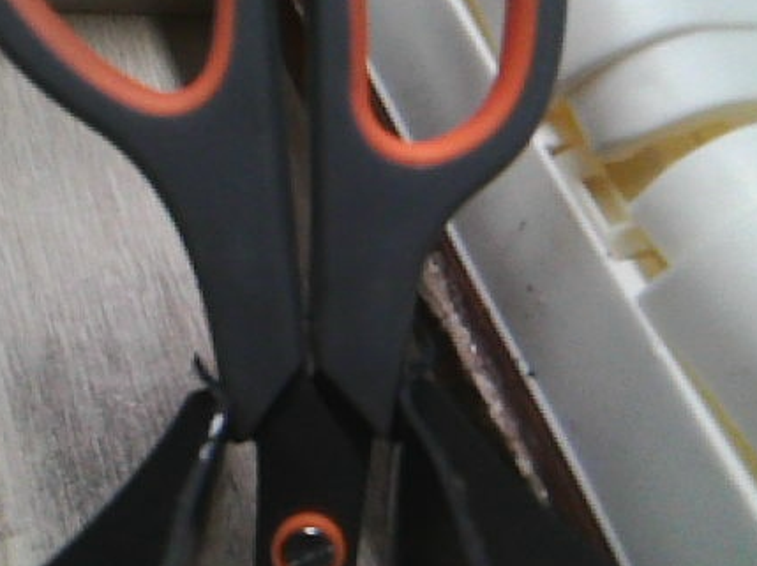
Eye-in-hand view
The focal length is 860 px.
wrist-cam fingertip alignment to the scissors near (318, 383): 0.001 metres to the right; 0.017 metres up
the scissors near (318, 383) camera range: 0.101 metres
